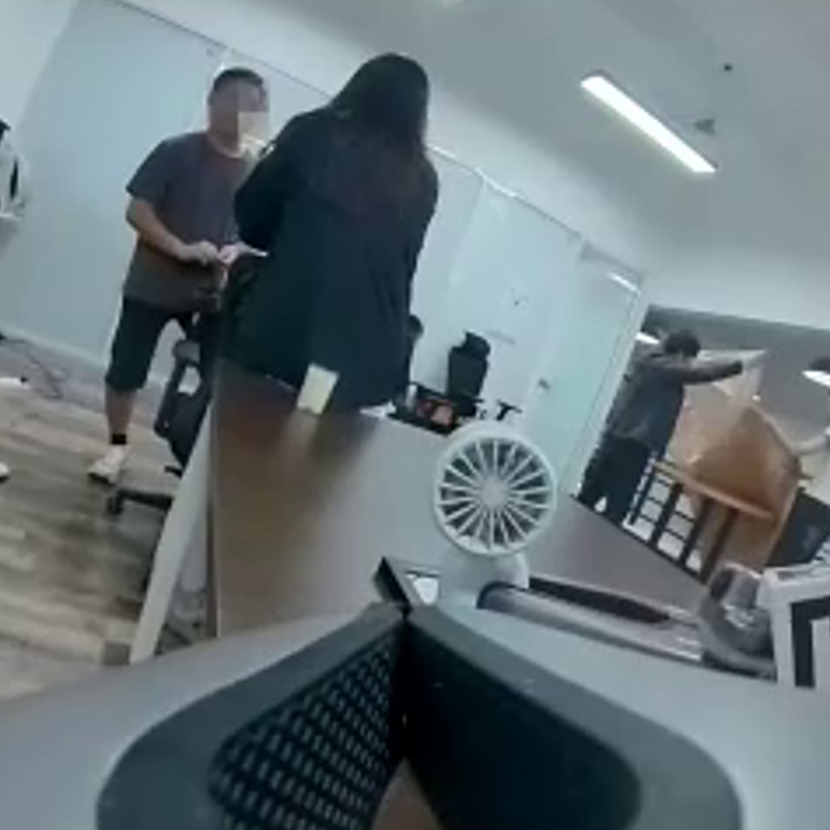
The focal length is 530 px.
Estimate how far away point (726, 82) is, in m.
3.488
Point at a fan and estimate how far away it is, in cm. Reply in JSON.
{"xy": [499, 488], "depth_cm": 23.9}
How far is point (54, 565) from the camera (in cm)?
131.8
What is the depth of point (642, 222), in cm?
484.3
